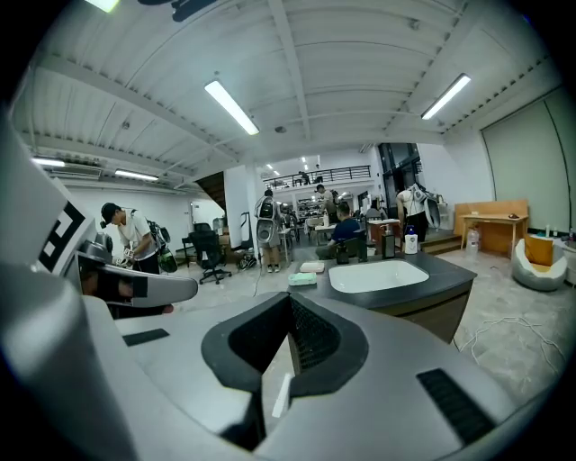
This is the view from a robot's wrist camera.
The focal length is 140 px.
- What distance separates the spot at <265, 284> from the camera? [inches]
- 85.0in.
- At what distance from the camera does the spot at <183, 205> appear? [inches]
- Somewhere near 172.1in.
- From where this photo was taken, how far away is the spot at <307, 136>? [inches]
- The depth is 100.1in.
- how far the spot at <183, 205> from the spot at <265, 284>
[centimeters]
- Around 459.0cm, point to point.
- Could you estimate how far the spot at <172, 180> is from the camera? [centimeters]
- That's 368.3cm.
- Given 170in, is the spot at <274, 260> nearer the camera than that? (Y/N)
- Y
